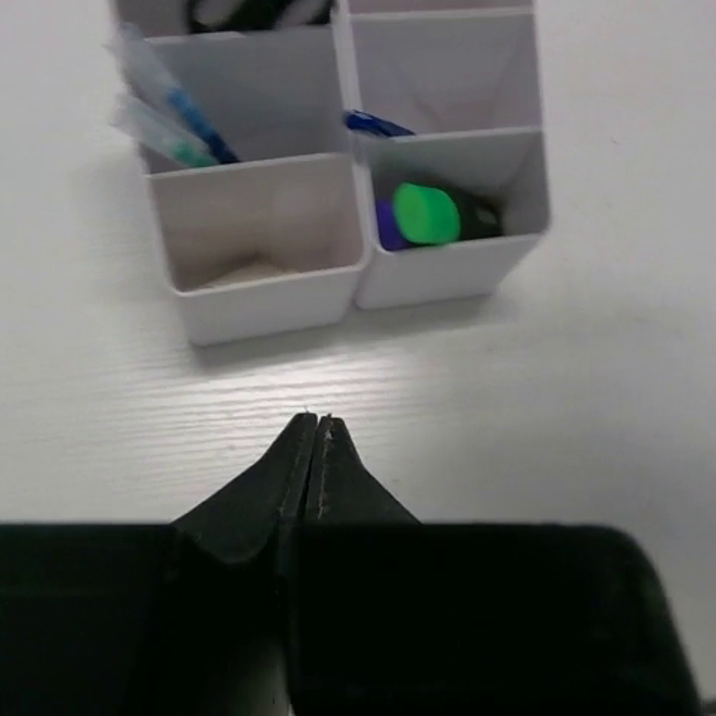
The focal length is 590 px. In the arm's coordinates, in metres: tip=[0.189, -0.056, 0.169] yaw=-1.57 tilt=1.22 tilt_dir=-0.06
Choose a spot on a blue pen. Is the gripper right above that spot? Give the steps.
Blue pen: at (143, 66)
Going straight down, the gripper lands at: (281, 499)
Error right in the picture ~ -0.070 m
Error up in the picture ~ 0.163 m
Picture right, in the arm's axes = (cos(yaw), sin(yaw)) = (cos(-1.57), sin(-1.57)) = (0.001, -1.000)
Picture up, in the arm's axes = (-sin(yaw), cos(yaw)) = (1.000, 0.001)
Move = error right * picture right + error up * picture up = -0.070 * (0.001, -1.000) + 0.163 * (1.000, 0.001) = (0.163, 0.070) m
New position = tip + move = (0.189, -0.056) + (0.163, 0.070) = (0.352, 0.014) m
Distance to move = sqrt(0.163**2 + 0.070**2) = 0.177 m
Lined up (within 0.02 m)? 0.177 >= 0.02, so no
